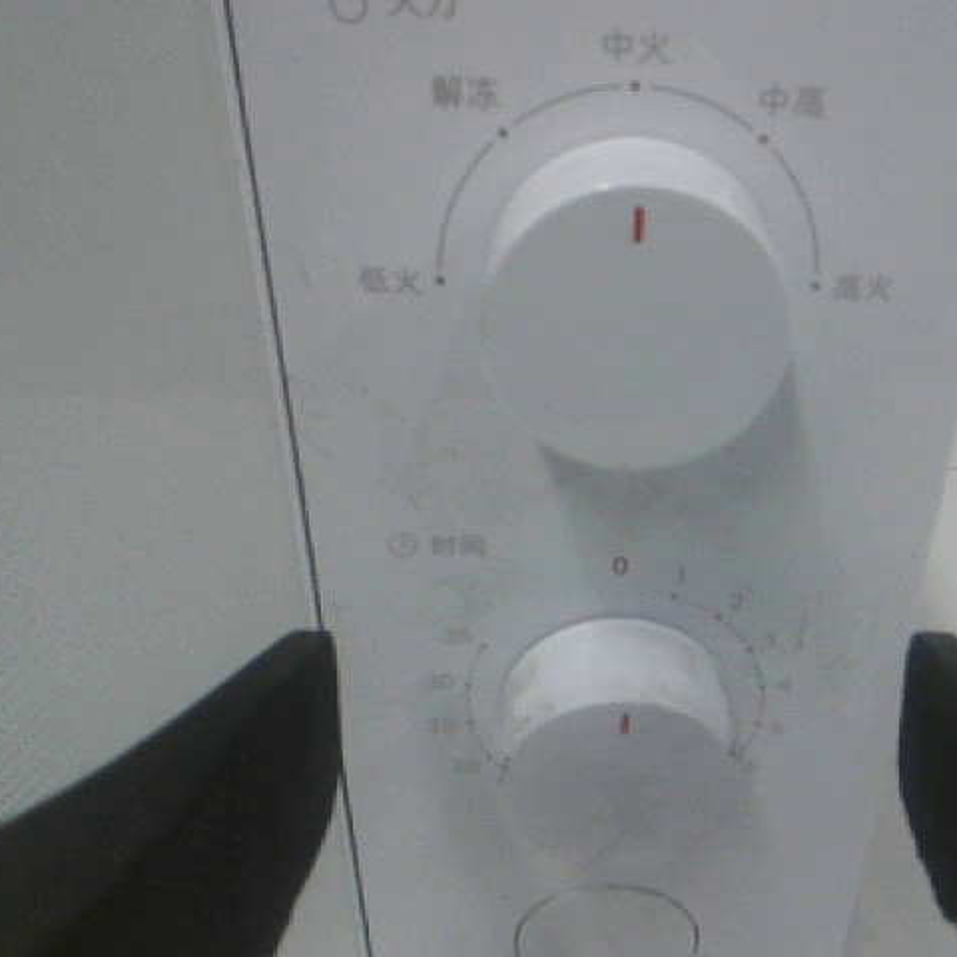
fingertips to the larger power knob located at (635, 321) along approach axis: 1.4 cm
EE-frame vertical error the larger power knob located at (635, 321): up by 4.3 cm
